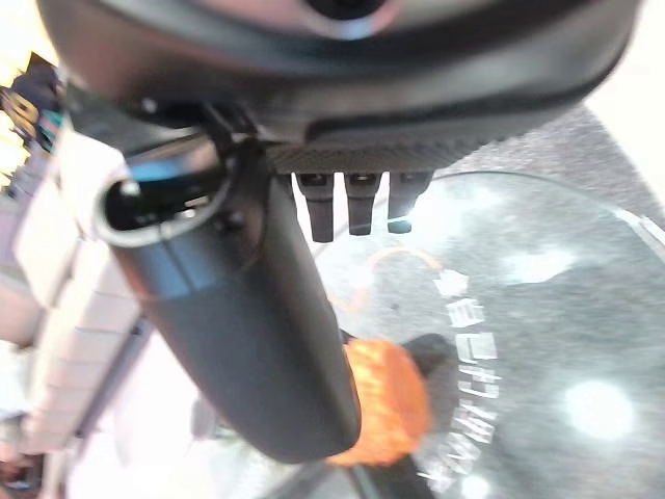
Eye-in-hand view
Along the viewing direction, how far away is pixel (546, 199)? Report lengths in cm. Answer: 22.3 centimetres
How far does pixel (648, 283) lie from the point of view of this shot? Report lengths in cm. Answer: 17.4 centimetres
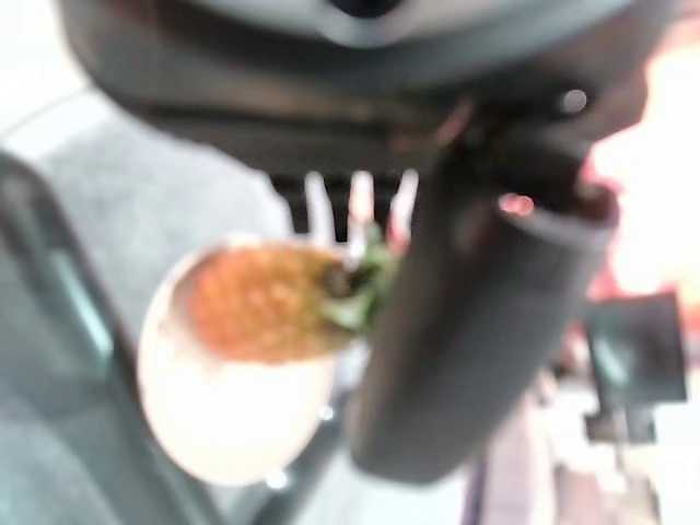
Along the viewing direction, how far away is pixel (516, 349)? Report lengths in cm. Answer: 5.5 centimetres
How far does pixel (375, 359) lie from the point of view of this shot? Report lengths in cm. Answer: 7.2 centimetres
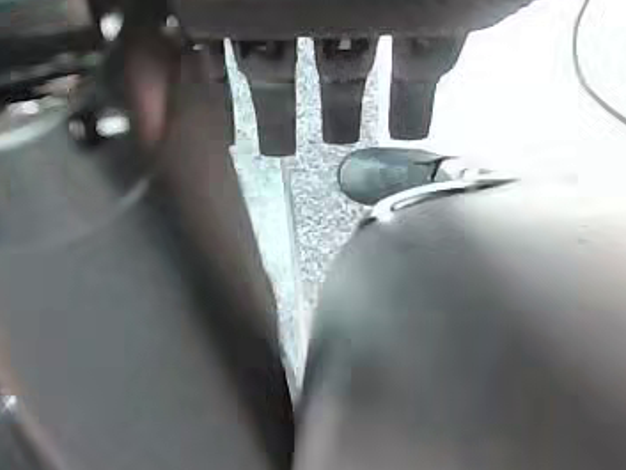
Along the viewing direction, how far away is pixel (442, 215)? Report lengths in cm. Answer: 12.8 centimetres
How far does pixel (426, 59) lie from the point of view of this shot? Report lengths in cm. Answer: 12.2 centimetres
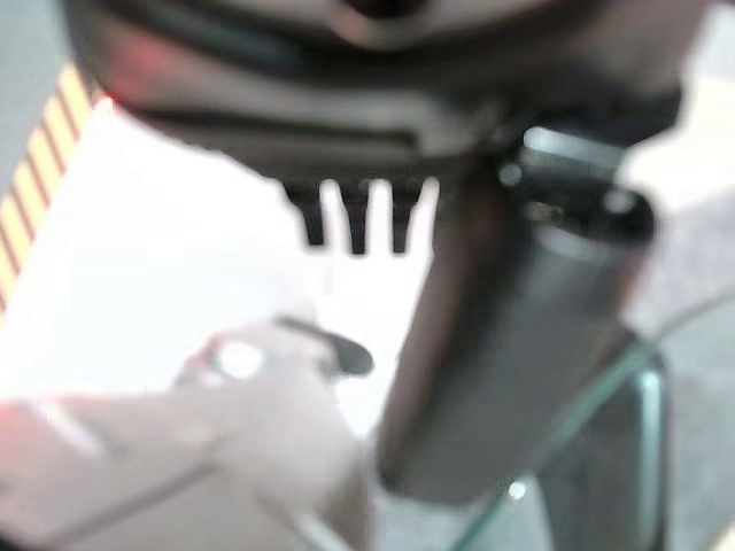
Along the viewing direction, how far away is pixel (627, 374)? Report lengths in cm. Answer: 22.7 centimetres
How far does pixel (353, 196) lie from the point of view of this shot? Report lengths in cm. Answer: 16.7 centimetres
